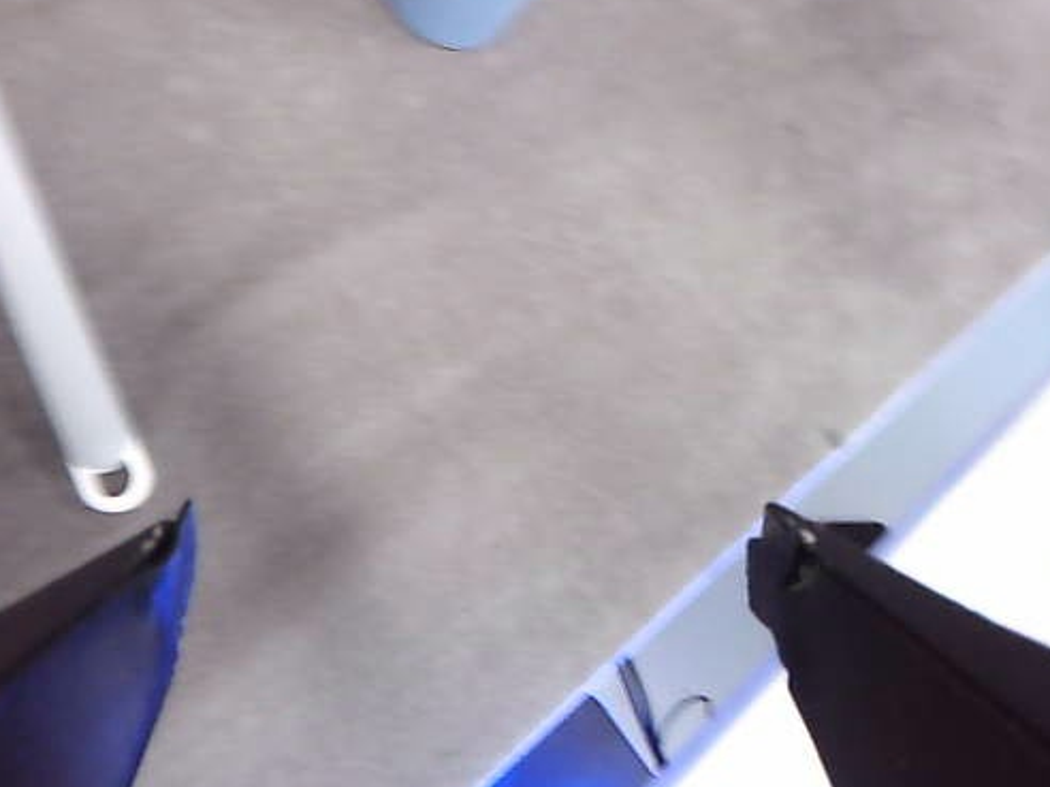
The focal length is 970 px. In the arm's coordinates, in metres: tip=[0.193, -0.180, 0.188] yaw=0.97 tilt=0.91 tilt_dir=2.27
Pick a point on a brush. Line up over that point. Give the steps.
Brush: at (3, 257)
Spot straight below the gripper: (279, 724)
Gap right in the picture ≈ -0.098 m
Gap up in the picture ≈ 0.128 m
Picture right, in the arm's axes = (cos(yaw), sin(yaw)) = (cos(0.97), sin(0.97)) = (0.565, 0.825)
Picture up, in the arm's axes = (-sin(yaw), cos(yaw)) = (-0.825, 0.565)
Move = gap right × picture right + gap up × picture up = -0.098 × (0.565, 0.825) + 0.128 × (-0.825, 0.565) = (-0.161, -0.009) m
Target = tip + move = (0.193, -0.180) + (-0.161, -0.009) = (0.032, -0.189) m
Distance to move = √((-0.161)² + (-0.009)²) = 0.161 m
Lined up before moving (within 0.02 m)? 0.161 ≥ 0.02, so no
